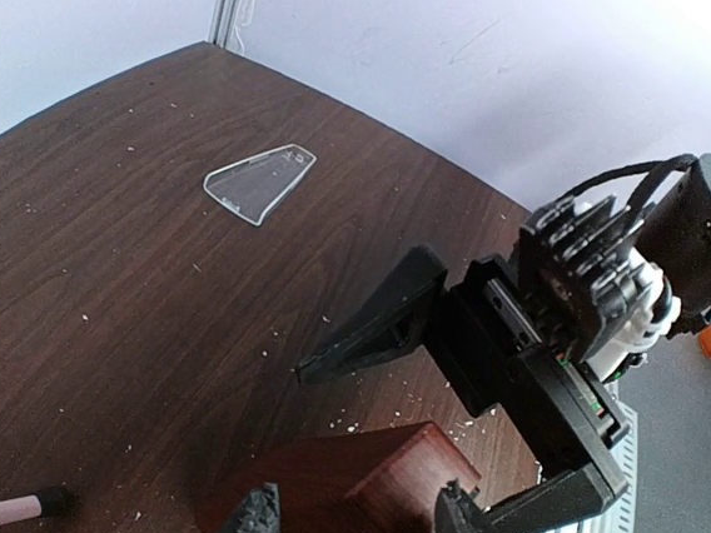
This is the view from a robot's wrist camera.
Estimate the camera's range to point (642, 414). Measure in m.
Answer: about 0.432 m
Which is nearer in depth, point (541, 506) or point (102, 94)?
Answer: point (541, 506)
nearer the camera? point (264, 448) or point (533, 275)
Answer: point (533, 275)
